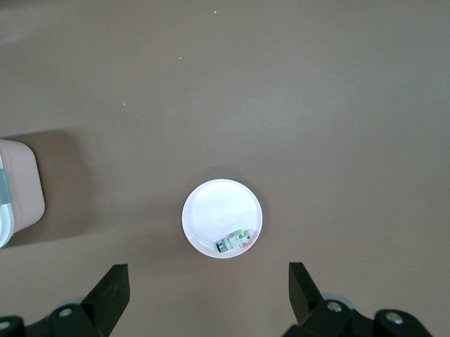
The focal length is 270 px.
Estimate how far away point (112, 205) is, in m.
0.644
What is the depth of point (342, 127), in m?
0.625
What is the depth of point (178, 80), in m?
0.621
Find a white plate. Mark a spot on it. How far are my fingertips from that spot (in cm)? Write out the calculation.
Where the fingertips would meet: pixel (208, 268), depth ≈ 16.4 cm
White plate: pixel (221, 207), depth ≈ 63.6 cm
Forward = object depth - fingertip depth = 63.6 - 16.4 = 47.2 cm
Right of the fingertips ≈ -0.2 cm
Down from the fingertips ≈ 2.9 cm
Total distance = √(forward² + right² + down²) = √(47.2² + (-0.2)² + 2.9²) = 47.3 cm
